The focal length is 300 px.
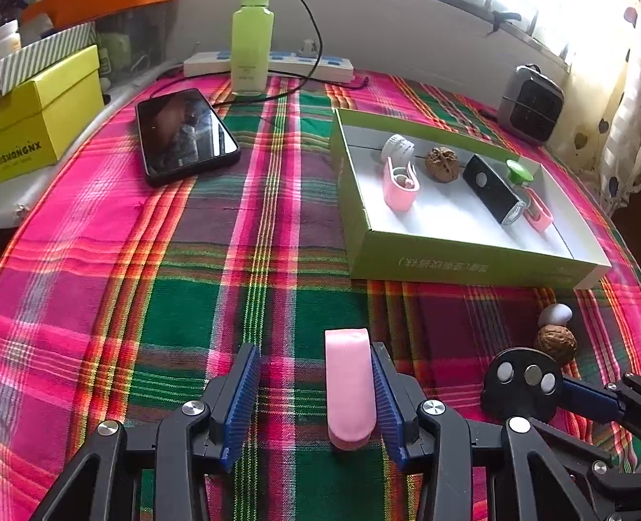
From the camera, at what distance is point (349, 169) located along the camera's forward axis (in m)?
0.165

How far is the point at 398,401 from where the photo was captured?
8.0 centimetres

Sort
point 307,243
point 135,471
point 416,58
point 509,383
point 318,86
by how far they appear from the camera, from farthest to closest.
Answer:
point 416,58
point 318,86
point 307,243
point 509,383
point 135,471

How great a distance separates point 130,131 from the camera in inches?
9.22

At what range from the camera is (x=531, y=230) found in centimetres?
22.3

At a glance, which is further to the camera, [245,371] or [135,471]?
[245,371]

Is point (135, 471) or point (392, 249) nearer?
point (135, 471)

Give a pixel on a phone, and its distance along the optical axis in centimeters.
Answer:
(184,133), 21.5 centimeters

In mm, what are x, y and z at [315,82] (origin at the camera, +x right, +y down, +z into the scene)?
(-5, -253, 367)

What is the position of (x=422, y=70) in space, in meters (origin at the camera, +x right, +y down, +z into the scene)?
(0.226, -0.421, 0.530)

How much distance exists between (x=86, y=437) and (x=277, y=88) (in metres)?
0.398

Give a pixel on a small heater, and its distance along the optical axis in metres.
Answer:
(531, 104), 0.356 metres

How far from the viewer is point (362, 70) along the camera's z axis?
0.464 m

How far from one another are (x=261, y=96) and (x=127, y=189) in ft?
0.673

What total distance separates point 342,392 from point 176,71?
51.7 cm

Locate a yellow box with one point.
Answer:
[18,136]

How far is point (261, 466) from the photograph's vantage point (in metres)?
0.095

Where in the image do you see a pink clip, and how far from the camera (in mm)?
[350,386], 104 mm

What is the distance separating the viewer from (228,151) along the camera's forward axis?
0.674 feet

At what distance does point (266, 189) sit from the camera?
0.193m

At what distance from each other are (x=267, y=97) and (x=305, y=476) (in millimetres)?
358

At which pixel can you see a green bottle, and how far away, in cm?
[251, 39], 25.4 cm
